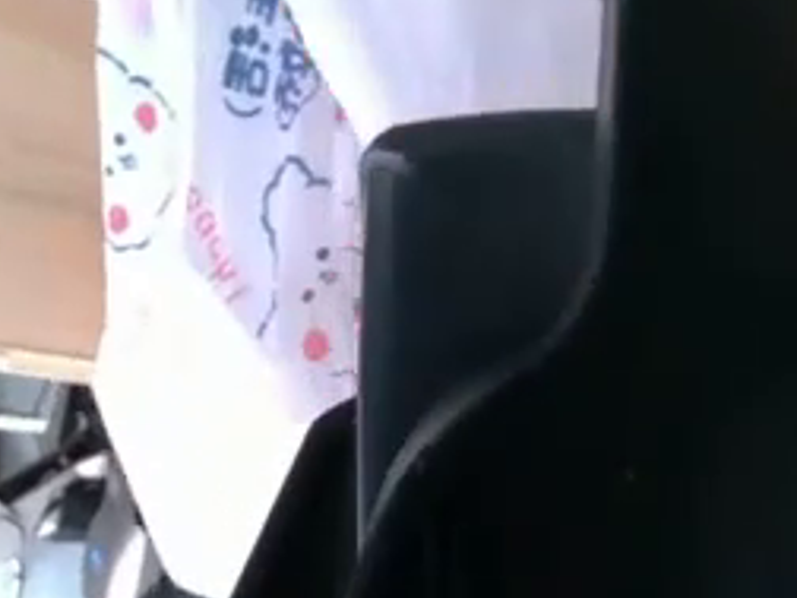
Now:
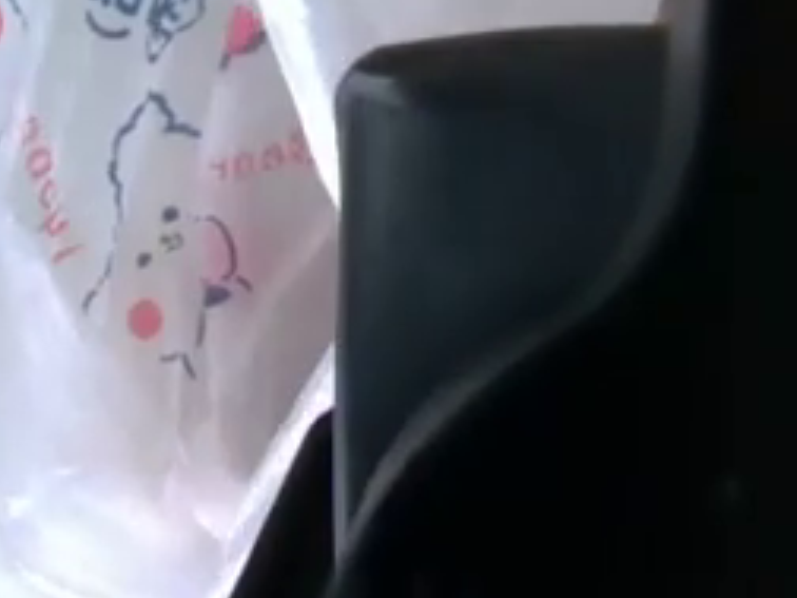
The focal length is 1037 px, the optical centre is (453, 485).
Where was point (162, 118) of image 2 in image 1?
[303, 176]
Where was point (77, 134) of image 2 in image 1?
[231, 196]
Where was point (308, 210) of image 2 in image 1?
hidden
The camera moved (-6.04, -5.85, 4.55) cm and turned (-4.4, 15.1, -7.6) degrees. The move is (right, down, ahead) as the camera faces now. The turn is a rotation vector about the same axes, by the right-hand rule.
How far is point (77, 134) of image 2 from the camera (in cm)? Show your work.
In image 1: (231, 196)
Lens distortion: small
Without the rotation = (231, 196) rotated by (4.4, -15.1, 7.6) degrees = (-37, 26)
Parallax in x = -37 - 77 = -114 px
Pixels from centre = -37 - 453 = -490 px
Depth = (focal length · move right - pixels from centre · move ahead) / parallax = (1037 · (-6.04) - (-490) · 4.55) / (-114) = (-6263.48 - (-2229.5)) / (-114) = -4033.98 / (-114) = 35.4 cm
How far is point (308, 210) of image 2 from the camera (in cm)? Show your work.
In image 1: hidden, so can't triangulate
Estimated depth ≈ 45.2 cm
